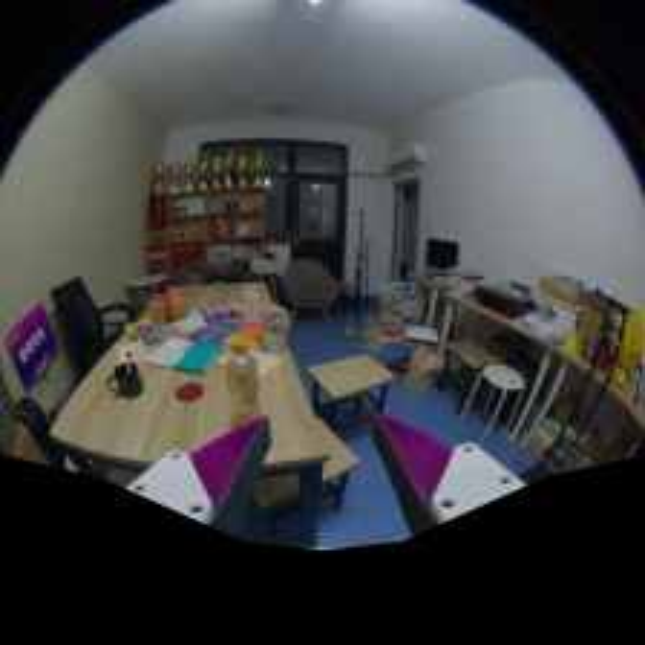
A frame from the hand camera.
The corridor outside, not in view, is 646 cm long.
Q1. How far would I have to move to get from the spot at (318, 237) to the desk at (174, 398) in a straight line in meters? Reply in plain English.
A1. About 3.60 metres apart.

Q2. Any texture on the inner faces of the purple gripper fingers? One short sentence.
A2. They have a row of parallel ridges.

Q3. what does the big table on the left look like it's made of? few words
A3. Light wood or wood laminate

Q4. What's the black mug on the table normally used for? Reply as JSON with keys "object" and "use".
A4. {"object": "black mug", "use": "holding drinks"}

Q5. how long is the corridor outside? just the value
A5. 646 cm

